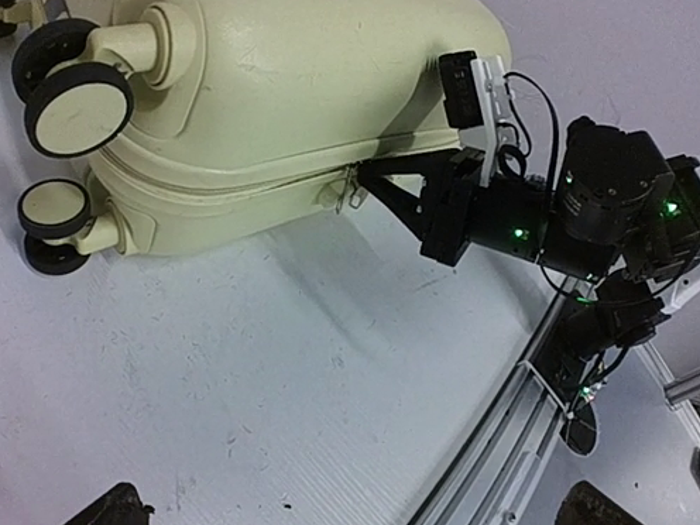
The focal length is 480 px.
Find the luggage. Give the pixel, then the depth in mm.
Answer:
(271,67), 230 mm

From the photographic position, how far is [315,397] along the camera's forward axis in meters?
0.38

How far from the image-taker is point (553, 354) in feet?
1.80

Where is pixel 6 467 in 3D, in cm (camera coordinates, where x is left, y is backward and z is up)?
(21.6, -23.1, -12.7)

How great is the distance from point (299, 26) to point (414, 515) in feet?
1.22

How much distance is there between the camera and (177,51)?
200mm

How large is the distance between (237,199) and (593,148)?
8.79 inches

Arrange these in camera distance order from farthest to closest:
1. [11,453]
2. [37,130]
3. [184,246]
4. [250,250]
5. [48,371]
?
[250,250], [184,246], [48,371], [11,453], [37,130]

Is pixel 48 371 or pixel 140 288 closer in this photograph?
pixel 48 371

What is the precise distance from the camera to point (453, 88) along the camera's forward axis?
12.31 inches

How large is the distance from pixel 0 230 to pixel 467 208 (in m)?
0.35

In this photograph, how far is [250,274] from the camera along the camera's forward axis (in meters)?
0.41

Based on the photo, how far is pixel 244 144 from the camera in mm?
260

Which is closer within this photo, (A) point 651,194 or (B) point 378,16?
(A) point 651,194

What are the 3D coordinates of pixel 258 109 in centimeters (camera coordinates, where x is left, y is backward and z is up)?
(4.8, -24.4, 8.1)

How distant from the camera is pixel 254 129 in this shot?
9.98 inches

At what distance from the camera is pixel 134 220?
11.73 inches

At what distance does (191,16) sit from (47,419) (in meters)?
0.26
